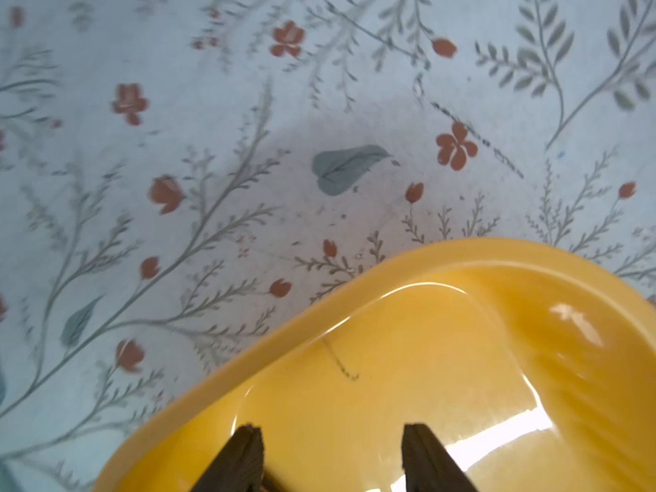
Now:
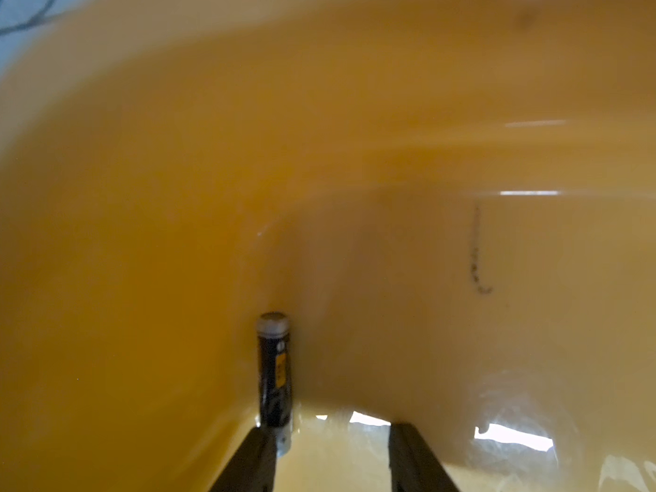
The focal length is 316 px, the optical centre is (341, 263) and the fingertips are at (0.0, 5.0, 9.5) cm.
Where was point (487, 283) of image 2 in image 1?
[354, 373]
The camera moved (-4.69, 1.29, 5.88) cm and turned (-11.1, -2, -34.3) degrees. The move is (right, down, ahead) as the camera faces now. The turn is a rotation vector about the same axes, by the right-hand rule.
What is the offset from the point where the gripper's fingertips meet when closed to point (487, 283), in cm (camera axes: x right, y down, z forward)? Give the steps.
In image 1: (354, 373)
Lens distortion: small
With the camera's turn undone = (354, 373) rotated by (11.1, 2, 34.3) degrees = (320, 303)
Shift in x = 320 - 487 = -167 px
Pixels from centre = 320 - 341 = -21 px
Depth = (focal length × move right - pixels from centre × move ahead) / shift = (316 × (-4.69) - (-21) × 5.88) / (-167) = (-1482.04 - (-123.48)) / (-167) = -1358.56 / (-167) = 8.1 cm
Right of the camera = (x - centre x) × depth / focal length = (487 - 341) × 8.1 / 316 = 3.7 cm
Down from the camera = (y - centre y) × depth / focal length = (283 - 263) × 8.1 / 316 = 0.5 cm
Offset = (right, down, depth) - fingertips = (3.7, 0.5, 8.1) - (0.0, 5.0, 9.5) = (3.7, -4.5, -1.4) cm
Between the fingers? no
